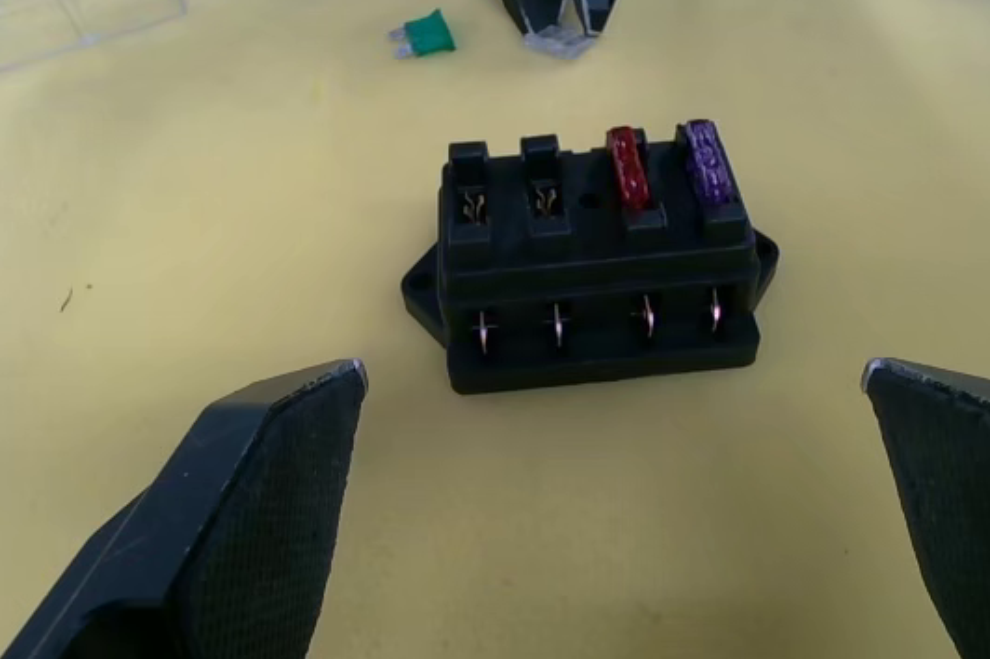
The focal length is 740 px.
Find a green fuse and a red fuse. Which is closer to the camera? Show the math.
Green fuse: pixel (425, 38), depth ≈ 21.9 cm
Red fuse: pixel (624, 146), depth ≈ 14.1 cm
Depths: 14.1 < 21.9
Answer: red fuse
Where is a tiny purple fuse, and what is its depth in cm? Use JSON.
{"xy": [709, 177], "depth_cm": 13.6}
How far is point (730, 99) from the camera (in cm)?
20.3
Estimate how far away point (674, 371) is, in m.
0.148
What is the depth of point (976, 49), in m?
0.218
